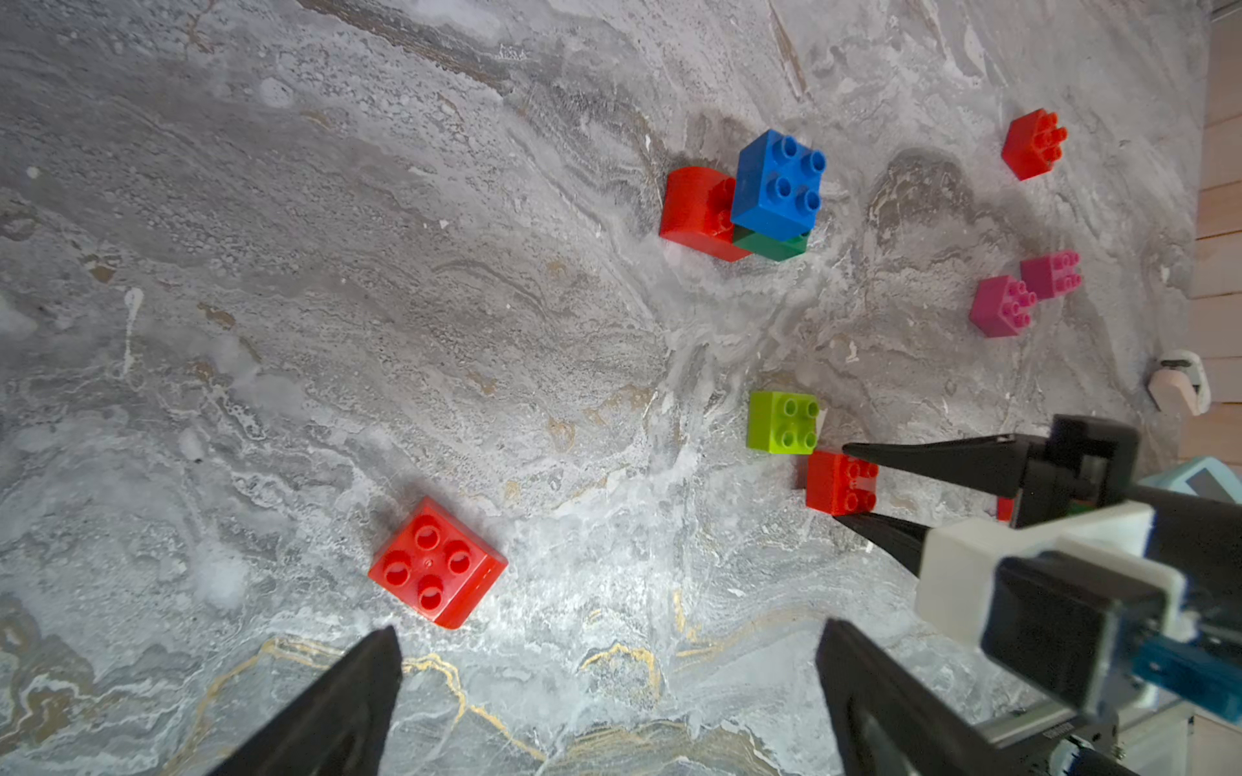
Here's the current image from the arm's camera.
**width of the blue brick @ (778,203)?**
roughly 3.4cm

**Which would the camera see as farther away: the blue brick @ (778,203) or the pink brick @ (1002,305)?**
The pink brick is more distant.

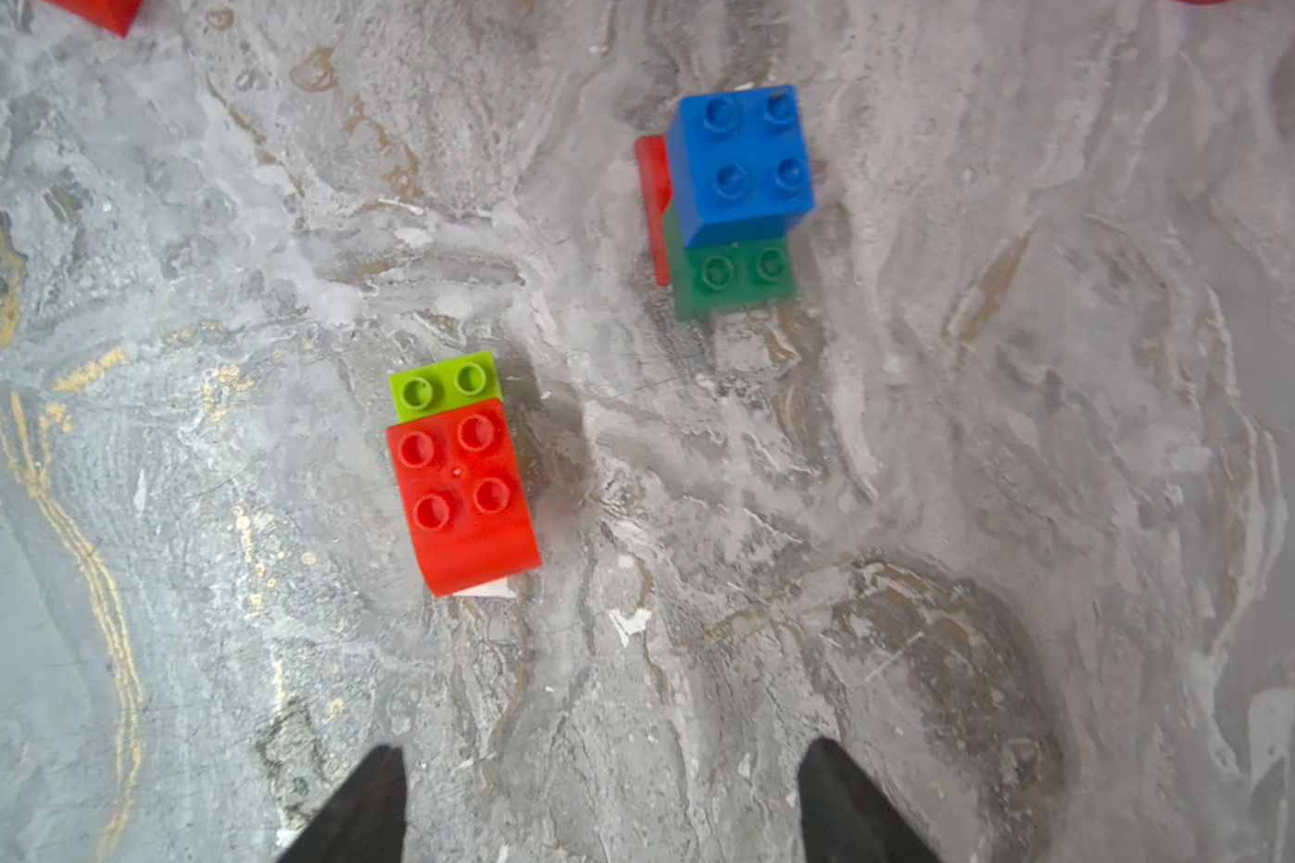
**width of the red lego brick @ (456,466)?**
roughly 3.1cm

